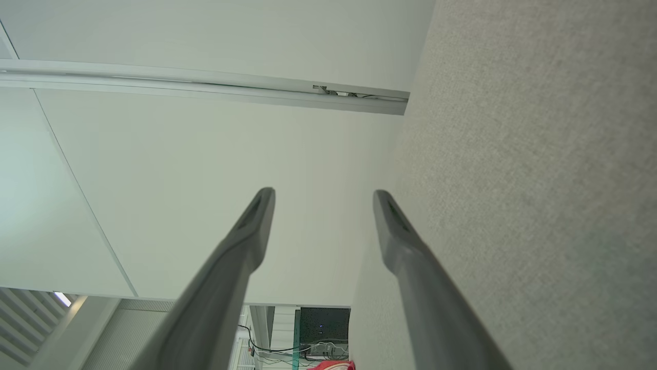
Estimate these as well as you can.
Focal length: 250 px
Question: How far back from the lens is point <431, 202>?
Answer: 266 mm

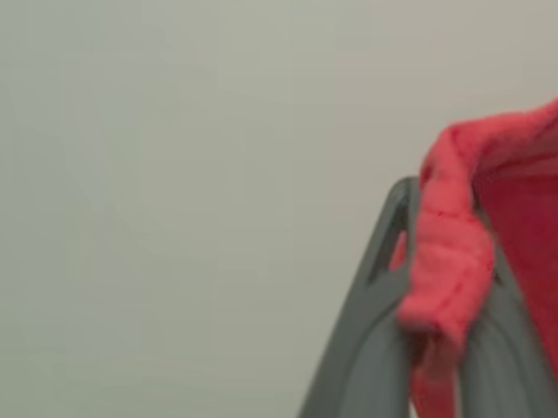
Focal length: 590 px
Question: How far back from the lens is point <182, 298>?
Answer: 516 mm

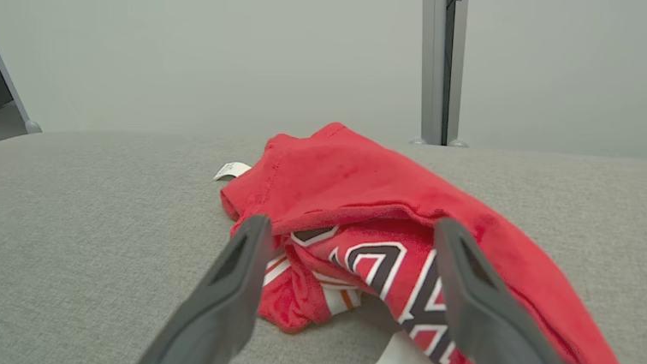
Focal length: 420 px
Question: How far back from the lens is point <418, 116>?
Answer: 724 mm

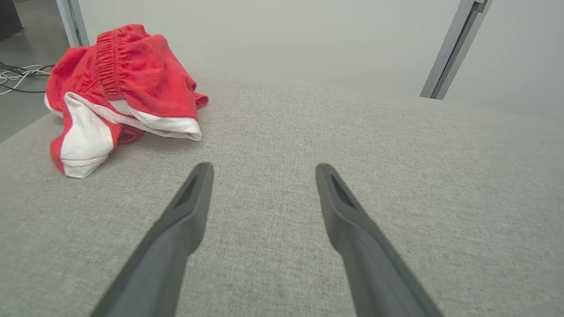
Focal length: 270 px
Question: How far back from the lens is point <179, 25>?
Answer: 706 mm

